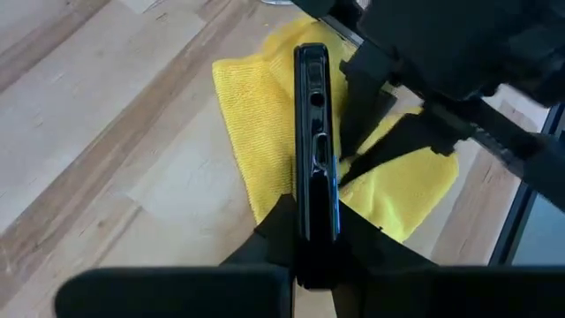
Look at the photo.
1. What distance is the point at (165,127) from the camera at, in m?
0.220 meters
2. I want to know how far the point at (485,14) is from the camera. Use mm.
83 millimeters
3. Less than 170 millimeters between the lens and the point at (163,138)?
nope
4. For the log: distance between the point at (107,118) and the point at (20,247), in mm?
101 millimeters
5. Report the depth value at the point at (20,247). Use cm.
18.5 centimeters
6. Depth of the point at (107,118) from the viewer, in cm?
21.2 centimeters
